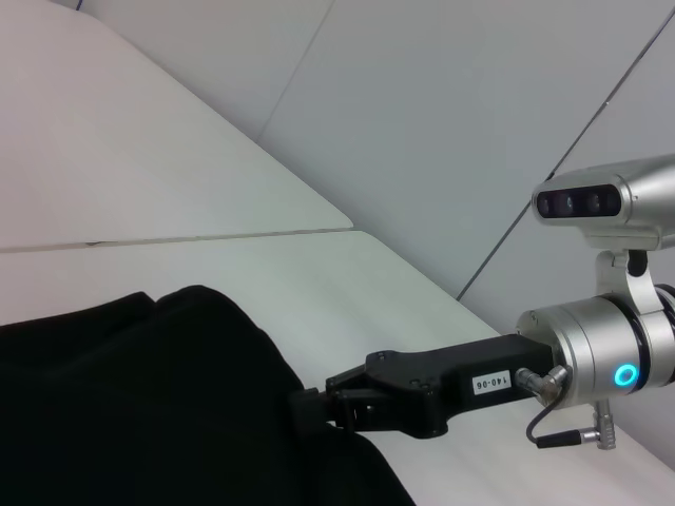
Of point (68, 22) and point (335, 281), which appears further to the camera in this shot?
point (68, 22)

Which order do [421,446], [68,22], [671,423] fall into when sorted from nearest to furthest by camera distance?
[421,446] → [671,423] → [68,22]

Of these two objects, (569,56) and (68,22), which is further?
(68,22)

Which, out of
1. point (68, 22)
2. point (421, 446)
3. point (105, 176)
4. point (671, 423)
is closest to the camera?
point (421, 446)

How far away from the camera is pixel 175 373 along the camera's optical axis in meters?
0.359

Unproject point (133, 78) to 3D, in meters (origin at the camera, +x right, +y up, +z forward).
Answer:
(-0.270, 0.245, 0.888)

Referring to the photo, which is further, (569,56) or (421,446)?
(569,56)

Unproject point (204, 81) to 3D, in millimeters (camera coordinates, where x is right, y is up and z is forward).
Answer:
(-198, 275, 1010)

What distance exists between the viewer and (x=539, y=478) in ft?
1.789

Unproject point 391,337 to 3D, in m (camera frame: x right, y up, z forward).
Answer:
(0.060, -0.079, 0.628)

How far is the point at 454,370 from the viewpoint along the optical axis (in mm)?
360

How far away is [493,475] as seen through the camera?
0.504 m

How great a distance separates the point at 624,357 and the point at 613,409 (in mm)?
484

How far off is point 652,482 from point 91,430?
616 millimetres

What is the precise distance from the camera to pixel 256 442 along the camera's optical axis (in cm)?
34.9

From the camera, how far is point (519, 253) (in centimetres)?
84.1

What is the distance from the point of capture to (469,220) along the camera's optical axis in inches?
34.02

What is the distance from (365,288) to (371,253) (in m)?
0.130

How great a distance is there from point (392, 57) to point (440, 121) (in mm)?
112

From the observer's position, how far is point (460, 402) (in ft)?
1.176

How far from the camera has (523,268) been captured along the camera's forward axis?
841 millimetres

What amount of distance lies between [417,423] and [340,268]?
14.57 inches

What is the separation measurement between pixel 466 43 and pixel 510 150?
0.151 m
